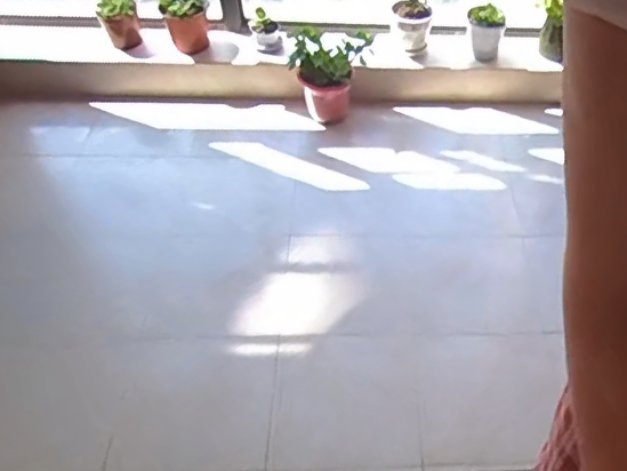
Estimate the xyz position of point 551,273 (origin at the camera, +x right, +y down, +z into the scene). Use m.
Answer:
(0.553, 0.090, 1.459)

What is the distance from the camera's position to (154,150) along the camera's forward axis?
1894 mm

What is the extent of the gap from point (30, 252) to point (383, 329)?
85.0 centimetres

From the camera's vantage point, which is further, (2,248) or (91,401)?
(2,248)

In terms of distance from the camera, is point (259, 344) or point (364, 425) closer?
point (364, 425)

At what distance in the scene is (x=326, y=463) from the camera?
1.233m

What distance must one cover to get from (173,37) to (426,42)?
0.774m

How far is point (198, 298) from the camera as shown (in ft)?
5.046

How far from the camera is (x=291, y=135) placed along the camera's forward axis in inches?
77.51

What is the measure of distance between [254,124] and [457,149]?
607mm

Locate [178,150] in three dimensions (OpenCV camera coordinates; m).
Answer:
(-0.364, -0.237, 1.891)

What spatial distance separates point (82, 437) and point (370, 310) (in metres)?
0.624

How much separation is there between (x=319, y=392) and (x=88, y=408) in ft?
1.477

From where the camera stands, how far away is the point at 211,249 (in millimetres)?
1620

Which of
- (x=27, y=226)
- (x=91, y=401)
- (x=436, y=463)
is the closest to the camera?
(x=436, y=463)

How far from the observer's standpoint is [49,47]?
1.996 m

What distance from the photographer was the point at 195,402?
140.6cm

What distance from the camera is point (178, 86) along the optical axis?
6.643 ft

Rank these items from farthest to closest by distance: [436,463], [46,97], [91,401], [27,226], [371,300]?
[46,97] → [27,226] → [371,300] → [91,401] → [436,463]

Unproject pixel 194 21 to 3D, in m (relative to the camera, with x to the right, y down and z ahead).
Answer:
(-0.360, -0.666, 2.097)

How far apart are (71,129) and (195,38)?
0.502 metres

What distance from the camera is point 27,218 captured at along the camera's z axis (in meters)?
1.728

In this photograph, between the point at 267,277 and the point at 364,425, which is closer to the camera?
the point at 364,425
